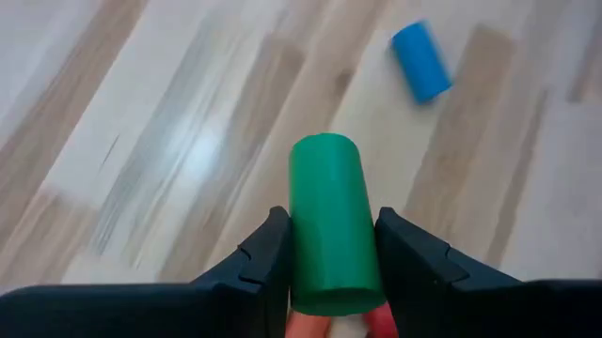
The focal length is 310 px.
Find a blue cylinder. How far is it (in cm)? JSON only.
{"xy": [415, 48], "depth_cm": 24.9}
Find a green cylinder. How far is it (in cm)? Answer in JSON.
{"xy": [337, 287], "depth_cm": 8.6}
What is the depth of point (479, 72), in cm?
28.8
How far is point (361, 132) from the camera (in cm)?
26.1
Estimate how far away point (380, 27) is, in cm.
27.4
